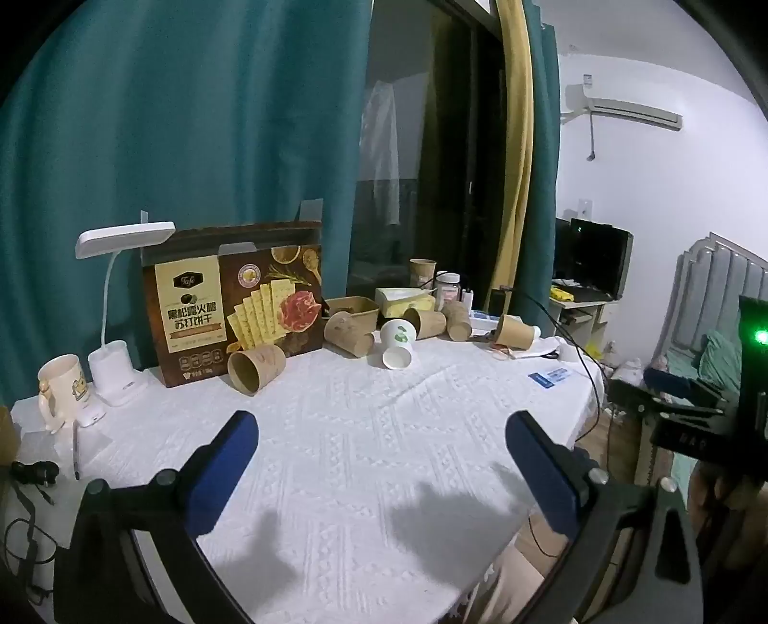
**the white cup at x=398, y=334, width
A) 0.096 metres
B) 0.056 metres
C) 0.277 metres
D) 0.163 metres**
B

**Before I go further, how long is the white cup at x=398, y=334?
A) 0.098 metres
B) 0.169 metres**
A

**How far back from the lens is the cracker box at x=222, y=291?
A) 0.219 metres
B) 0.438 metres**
B

